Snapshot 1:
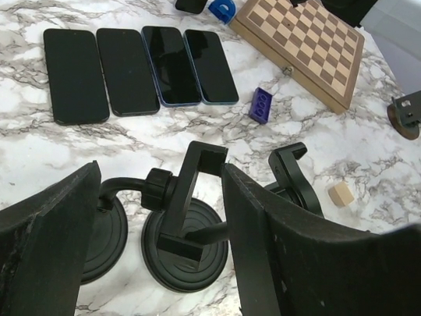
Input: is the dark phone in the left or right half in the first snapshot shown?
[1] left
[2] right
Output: [1] left
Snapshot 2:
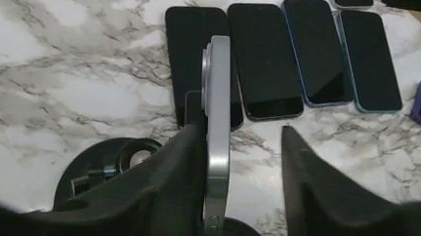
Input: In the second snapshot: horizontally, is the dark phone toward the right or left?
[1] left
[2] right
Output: [2] right
